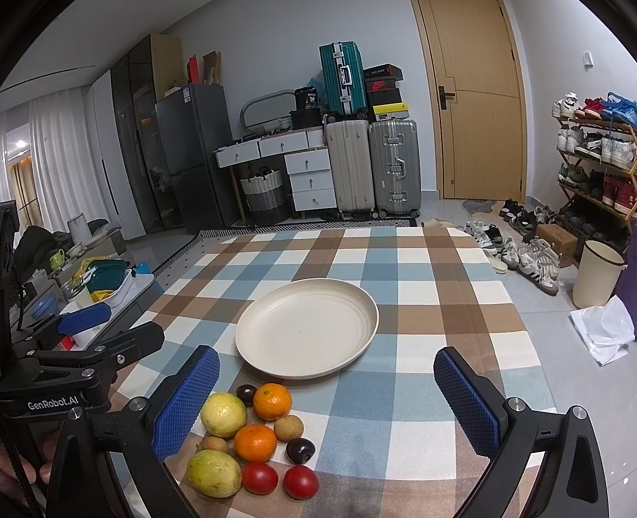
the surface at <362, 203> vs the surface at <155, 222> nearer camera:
The surface at <362, 203>.
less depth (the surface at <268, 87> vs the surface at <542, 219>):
The surface at <542, 219>.
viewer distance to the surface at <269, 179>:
2.01 m.
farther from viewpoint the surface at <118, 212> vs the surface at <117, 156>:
The surface at <118, 212>.
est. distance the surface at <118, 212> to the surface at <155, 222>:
0.74 m.
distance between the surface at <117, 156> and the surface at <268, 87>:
1.99 m.
